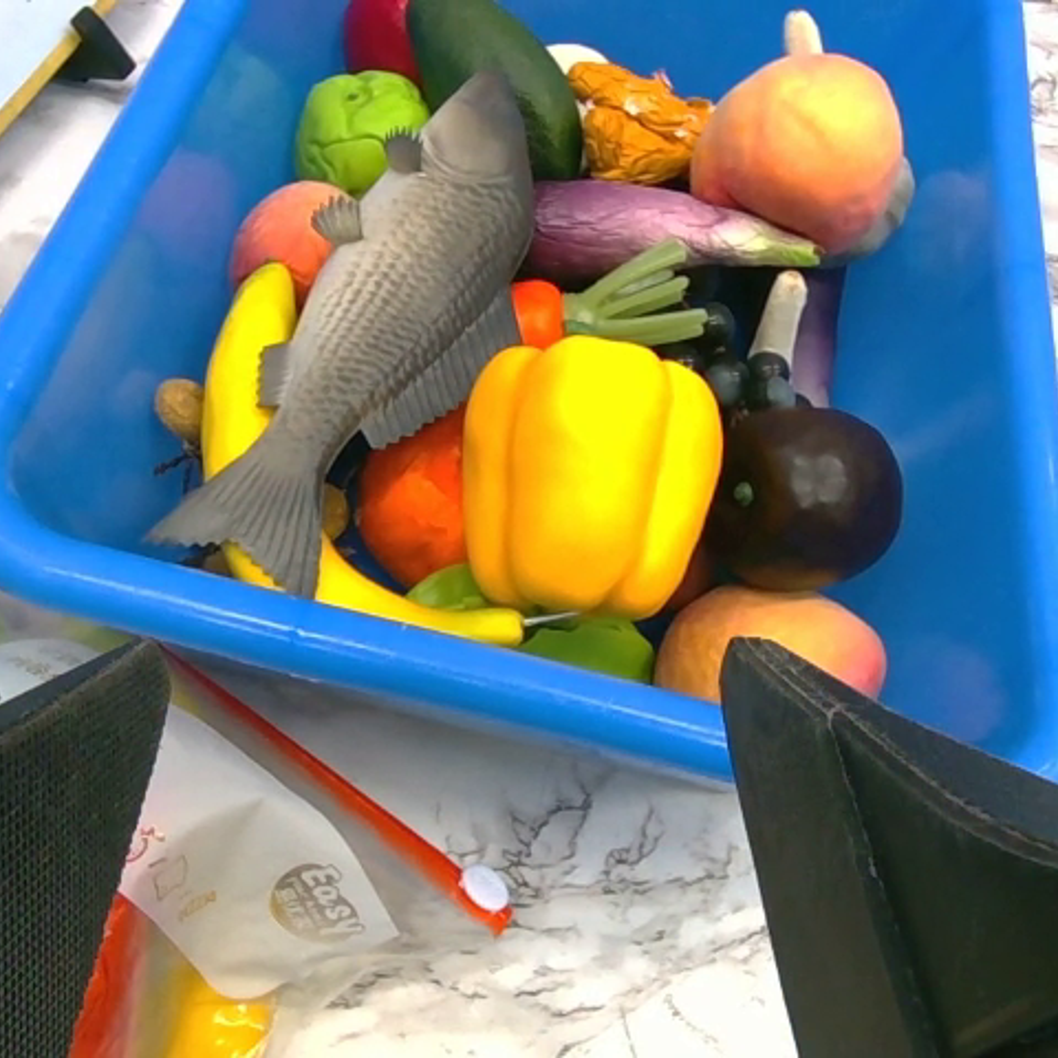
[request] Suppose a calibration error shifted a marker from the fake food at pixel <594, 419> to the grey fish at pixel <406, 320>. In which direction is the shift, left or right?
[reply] left
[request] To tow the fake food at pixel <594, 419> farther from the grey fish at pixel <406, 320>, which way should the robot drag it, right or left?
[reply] right
